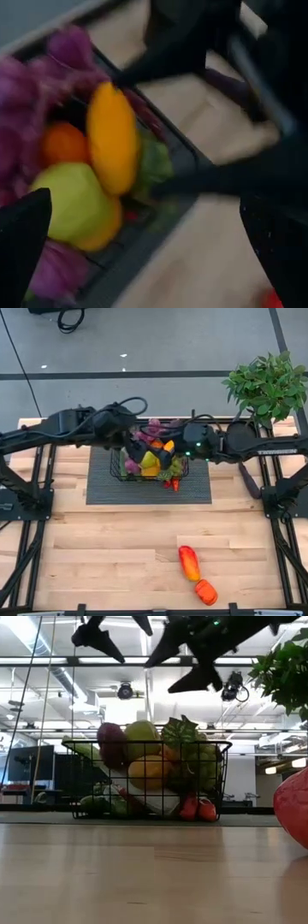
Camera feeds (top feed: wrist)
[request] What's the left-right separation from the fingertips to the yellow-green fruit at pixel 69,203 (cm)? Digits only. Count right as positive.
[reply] -6.0
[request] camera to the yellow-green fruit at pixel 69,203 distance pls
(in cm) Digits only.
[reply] 24.2
